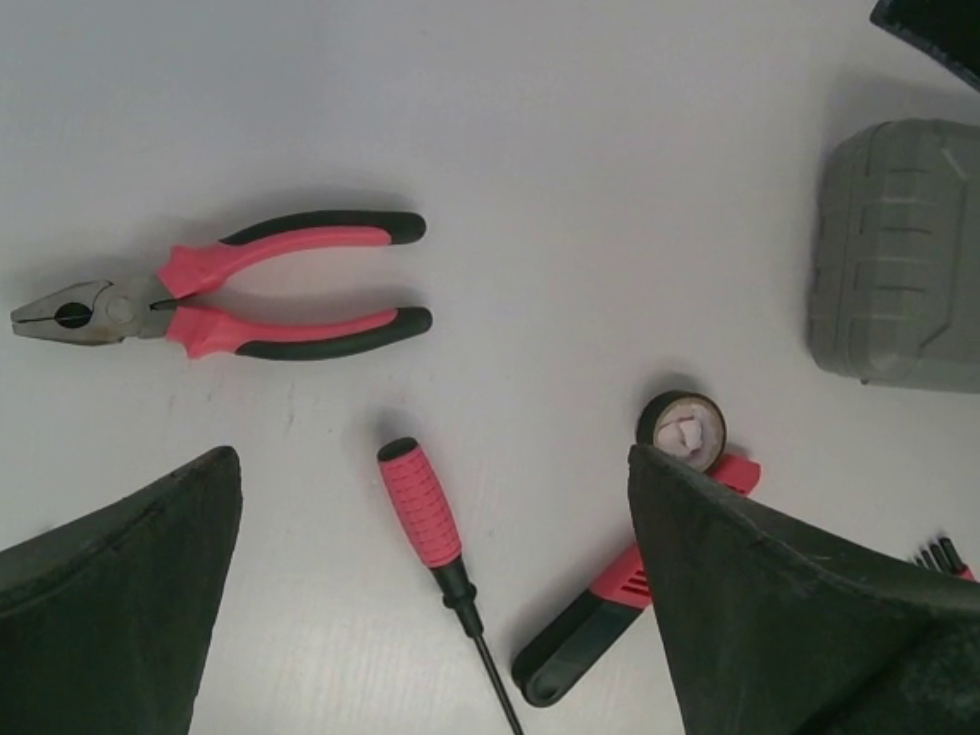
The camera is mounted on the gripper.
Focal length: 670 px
Suppose the pliers located at column 105, row 311 and the thin red-handled screwdriver located at column 421, row 505 swapped spots. In the image, which side of the thin red-handled screwdriver located at column 421, row 505 would the pliers located at column 105, row 311 then be on: right or left?
Right

Putting the pliers located at column 105, row 311 and the thin red-handled screwdriver located at column 421, row 505 in a lunchbox without changing their sideways order in the image, on which side does the thin red-handled screwdriver located at column 421, row 505 end up: right or left?
Right

If I push the grey case located at column 900, row 260 from its right side, will it move toward the centre or away from the centre of the photo?
Toward the centre

